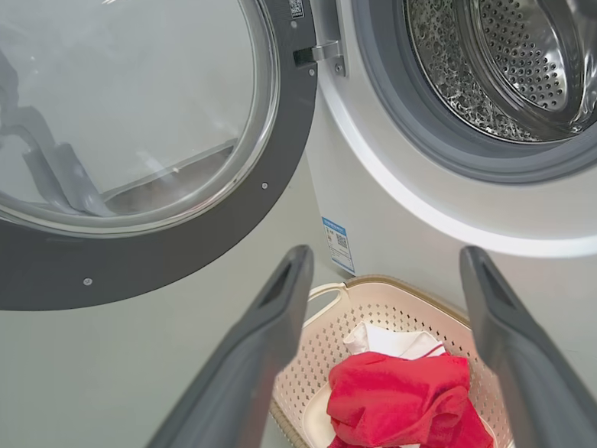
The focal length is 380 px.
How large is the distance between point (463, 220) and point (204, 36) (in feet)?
1.082

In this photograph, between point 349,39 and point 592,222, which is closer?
point 592,222

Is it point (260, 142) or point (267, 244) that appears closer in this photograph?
point (260, 142)

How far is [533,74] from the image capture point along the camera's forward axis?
57.6 cm

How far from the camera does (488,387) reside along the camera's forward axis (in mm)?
402

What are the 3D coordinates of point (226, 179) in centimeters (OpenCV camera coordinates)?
(-7.6, -4.9, 42.6)

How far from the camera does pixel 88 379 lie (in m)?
0.648

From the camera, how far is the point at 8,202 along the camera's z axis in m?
0.329

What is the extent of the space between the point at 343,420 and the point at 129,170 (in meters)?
0.331

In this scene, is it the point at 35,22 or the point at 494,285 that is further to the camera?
the point at 35,22

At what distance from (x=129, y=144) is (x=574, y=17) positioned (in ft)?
2.044

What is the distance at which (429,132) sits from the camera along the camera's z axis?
401mm

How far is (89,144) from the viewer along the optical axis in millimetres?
364

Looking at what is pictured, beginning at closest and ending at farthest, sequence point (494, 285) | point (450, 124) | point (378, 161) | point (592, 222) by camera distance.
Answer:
point (494, 285), point (592, 222), point (450, 124), point (378, 161)

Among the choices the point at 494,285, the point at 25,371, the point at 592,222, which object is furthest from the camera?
the point at 25,371

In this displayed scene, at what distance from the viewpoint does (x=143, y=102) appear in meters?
0.373

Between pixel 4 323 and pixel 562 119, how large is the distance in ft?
3.629

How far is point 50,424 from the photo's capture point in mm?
593

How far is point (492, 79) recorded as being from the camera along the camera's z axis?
2.054ft

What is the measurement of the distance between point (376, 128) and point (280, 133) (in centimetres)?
11.9

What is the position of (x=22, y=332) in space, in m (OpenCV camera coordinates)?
(-0.506, 0.200, 0.781)

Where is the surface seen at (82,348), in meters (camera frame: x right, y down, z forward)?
(-0.363, 0.211, 0.708)

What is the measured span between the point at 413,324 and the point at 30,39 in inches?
18.80
